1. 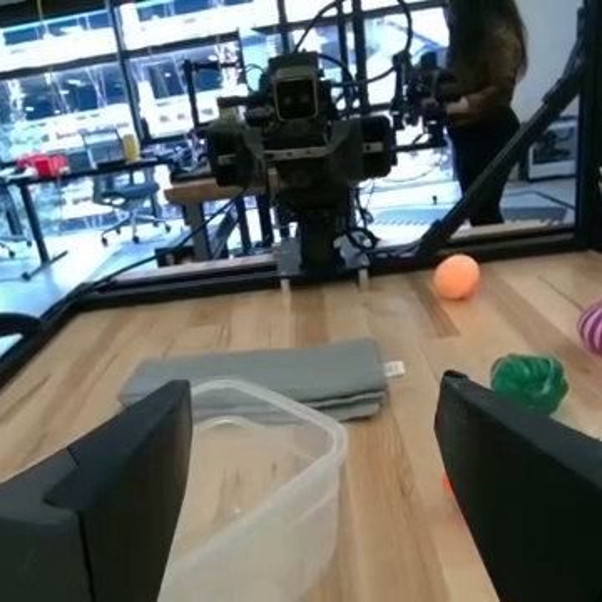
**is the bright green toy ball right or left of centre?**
Right.

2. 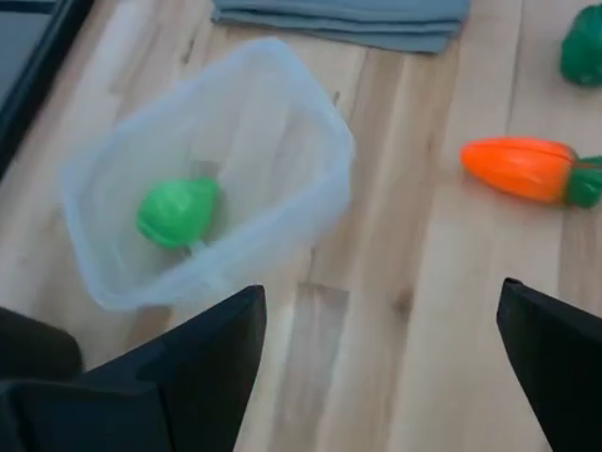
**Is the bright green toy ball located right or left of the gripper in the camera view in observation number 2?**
Left.

